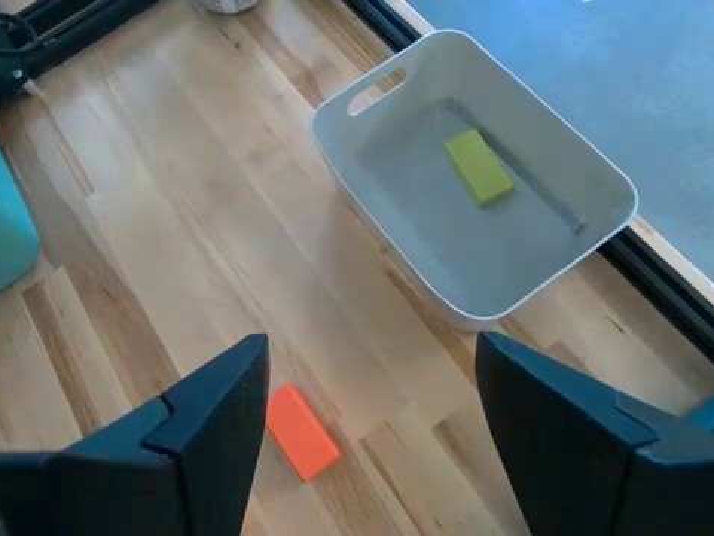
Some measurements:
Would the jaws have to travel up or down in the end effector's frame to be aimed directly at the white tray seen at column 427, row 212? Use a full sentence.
To aim directly at the white tray seen at column 427, row 212, the end effector must shift, in its own frame, down.
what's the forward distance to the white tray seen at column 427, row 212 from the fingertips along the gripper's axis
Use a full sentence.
The remaining forward travel before the fingers are even with the white tray seen at column 427, row 212 is 0.293 metres.
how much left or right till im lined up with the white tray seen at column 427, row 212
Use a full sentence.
Measured left/right from the fingertips, the white tray seen at column 427, row 212 sits 0.067 metres to the right.
